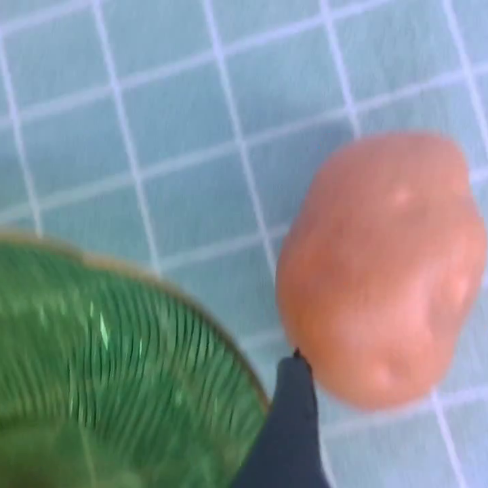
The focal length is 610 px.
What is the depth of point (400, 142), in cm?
20.8
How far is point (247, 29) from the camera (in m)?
0.267
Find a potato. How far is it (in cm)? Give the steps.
Location: (382, 271)
Edge pixels: (331, 394), (433, 133)
Size in the image = sqrt((433 - 331)^2 + (394 - 133)^2) = 280 px
Real size ≈ 9.5 cm
Depth = focal length * real size / size in the image = 610 * 9.5 / 280 = 20.7 cm
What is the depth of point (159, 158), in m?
0.268
